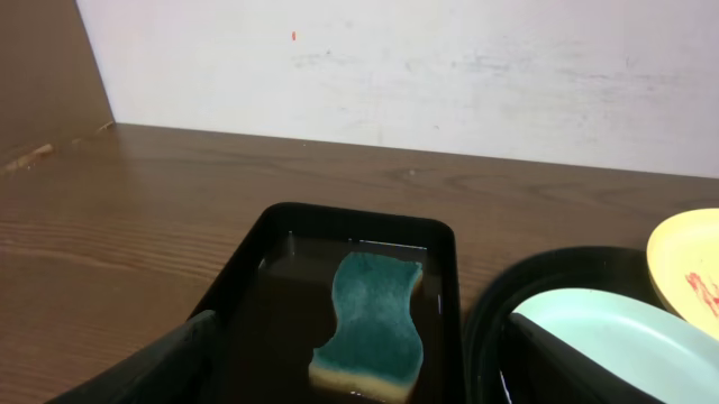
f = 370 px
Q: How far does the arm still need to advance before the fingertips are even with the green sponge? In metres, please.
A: 0.099 m
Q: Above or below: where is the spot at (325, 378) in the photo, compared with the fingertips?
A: Below
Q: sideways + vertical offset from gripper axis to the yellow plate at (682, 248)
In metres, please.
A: Right 0.310 m; down 0.121 m
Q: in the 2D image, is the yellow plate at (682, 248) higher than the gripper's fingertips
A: Yes
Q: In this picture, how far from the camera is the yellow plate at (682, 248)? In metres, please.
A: 0.350 m
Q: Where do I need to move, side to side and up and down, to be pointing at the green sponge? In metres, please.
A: Right 0.002 m; down 0.130 m
